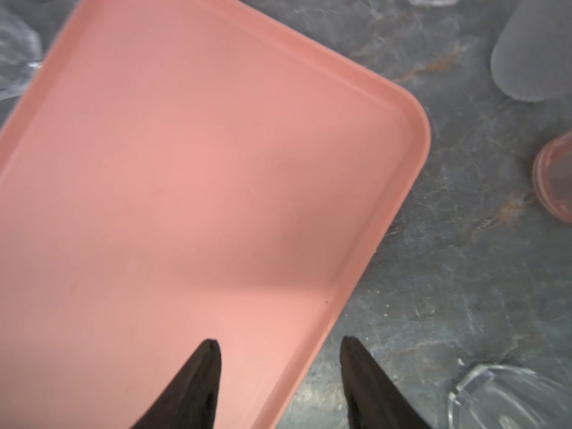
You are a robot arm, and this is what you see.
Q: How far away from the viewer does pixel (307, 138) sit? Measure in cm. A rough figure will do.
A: Around 17 cm
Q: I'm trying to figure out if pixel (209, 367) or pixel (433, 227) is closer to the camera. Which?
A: Pixel (209, 367)
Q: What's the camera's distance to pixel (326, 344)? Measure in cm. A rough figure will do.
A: Around 16 cm
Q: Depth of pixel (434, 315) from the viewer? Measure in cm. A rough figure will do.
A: Around 15 cm
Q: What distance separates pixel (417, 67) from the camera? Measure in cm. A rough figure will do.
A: Around 17 cm
